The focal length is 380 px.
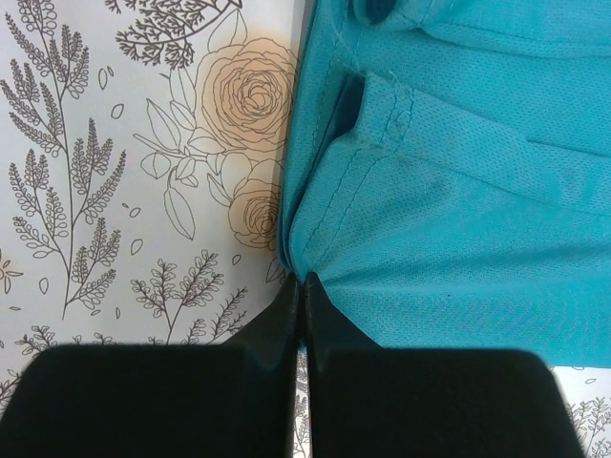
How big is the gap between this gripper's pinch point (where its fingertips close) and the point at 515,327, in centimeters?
11.1

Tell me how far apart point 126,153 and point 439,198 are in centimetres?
11.6

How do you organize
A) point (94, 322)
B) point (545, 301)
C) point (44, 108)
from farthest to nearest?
point (545, 301)
point (94, 322)
point (44, 108)

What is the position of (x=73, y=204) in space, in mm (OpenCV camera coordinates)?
(-81, -10, 129)

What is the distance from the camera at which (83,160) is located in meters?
0.12

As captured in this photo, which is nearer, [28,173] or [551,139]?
[28,173]

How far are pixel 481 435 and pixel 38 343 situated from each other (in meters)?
0.17

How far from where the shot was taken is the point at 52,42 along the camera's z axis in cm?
11.3

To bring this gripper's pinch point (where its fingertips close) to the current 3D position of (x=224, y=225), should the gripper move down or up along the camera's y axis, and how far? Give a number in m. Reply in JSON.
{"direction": "up", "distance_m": 0.022}

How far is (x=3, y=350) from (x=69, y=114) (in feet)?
0.31

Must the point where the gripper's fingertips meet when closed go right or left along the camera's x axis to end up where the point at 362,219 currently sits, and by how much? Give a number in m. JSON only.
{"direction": "right", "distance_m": 0.023}

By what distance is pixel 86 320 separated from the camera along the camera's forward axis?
144 millimetres

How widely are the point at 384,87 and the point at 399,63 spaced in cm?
1.1

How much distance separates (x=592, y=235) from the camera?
166mm

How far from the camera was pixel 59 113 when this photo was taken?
0.12 meters

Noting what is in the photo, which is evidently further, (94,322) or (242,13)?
(94,322)

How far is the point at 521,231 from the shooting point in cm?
16.1

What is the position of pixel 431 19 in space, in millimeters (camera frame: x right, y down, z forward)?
(41, -70, 122)

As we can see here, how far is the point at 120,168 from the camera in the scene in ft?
0.42

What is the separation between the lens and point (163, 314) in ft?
0.49

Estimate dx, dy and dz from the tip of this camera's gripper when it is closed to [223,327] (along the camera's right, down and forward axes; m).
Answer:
(-0.033, 0.020, 0.006)

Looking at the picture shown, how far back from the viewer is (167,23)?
0.12 meters

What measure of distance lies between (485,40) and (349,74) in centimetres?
4.9

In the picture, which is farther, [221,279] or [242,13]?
[221,279]

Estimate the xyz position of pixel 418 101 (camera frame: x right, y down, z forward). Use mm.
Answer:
(40, -47, 133)

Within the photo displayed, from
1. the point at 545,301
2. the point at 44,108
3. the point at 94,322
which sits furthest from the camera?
the point at 545,301

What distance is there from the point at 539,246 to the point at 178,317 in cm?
15.8
